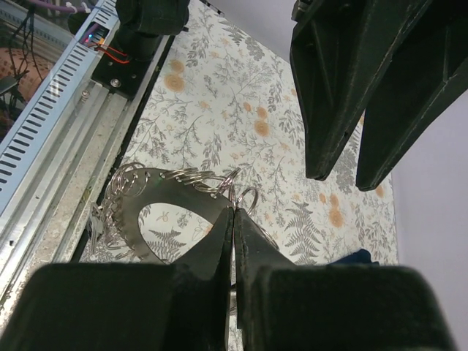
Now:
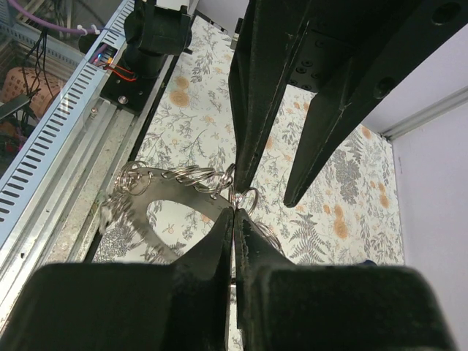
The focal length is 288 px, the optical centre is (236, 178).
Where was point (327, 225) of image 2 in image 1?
[322, 214]
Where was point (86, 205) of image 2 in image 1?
[78, 191]
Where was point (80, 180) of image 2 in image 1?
[71, 166]
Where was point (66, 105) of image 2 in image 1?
[56, 88]
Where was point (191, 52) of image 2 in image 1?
[186, 35]
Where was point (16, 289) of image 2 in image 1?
[5, 277]
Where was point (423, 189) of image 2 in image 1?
[417, 179]
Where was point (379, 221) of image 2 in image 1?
[374, 211]
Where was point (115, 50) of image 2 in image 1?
[107, 31]
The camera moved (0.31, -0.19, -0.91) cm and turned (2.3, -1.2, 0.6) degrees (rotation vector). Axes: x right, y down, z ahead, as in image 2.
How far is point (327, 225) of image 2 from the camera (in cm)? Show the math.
Match in image 1: (322, 214)
Lens distortion: small
With the camera's turn undone = (322, 214) rotated by (-2.3, 1.2, -0.6) degrees = (330, 225)
Parallax in x = 330 - 327 = 3 px, too small to triangulate
Depth ≈ 63.3 cm
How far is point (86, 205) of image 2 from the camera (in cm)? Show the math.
Match in image 1: (78, 191)
Lens distortion: small
With the camera's turn undone = (78, 191) rotated by (-2.3, 1.2, -0.6) degrees = (86, 204)
Parallax in y = 204 - 205 = -1 px, too small to triangulate
Depth ≈ 40.0 cm
